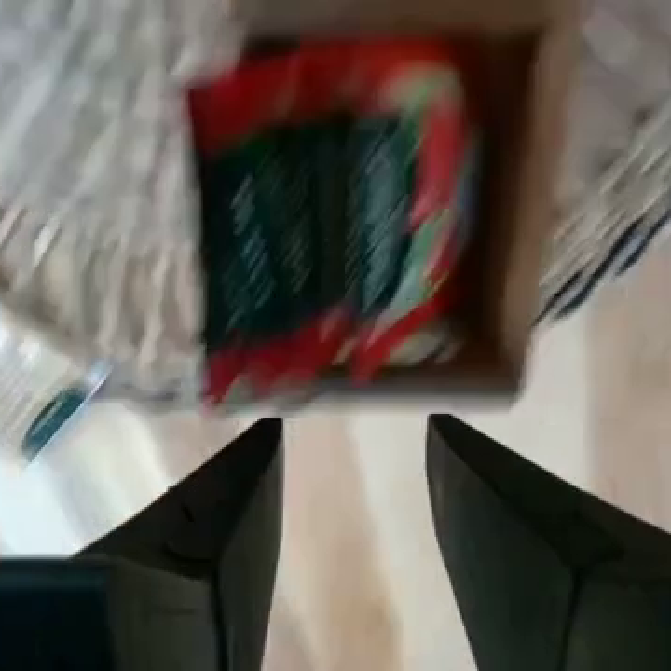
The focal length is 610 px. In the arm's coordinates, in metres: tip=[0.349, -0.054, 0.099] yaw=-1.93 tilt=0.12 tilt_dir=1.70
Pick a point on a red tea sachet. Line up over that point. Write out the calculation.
Red tea sachet: pixel (338, 196)
Going straight down, the gripper lands at: (363, 364)
Error right in the picture ≈ -0.007 m
Error up in the picture ≈ 0.038 m
Picture right, in the arm's axes = (cos(yaw), sin(yaw)) = (cos(-1.93), sin(-1.93)) = (-0.352, -0.936)
Picture up, in the arm's axes = (-sin(yaw), cos(yaw)) = (0.936, -0.352)
Move = error right · picture right + error up · picture up = -0.007 · (-0.352, -0.936) + 0.038 · (0.936, -0.352) = (0.038, -0.007) m
New position = tip + move = (0.349, -0.054) + (0.038, -0.007) = (0.387, -0.061) m
Length of the move = √(0.038² + (-0.007)²) = 0.039 m
Lined up before the move (within 0.02 m)? 0.039 ≥ 0.02, so no
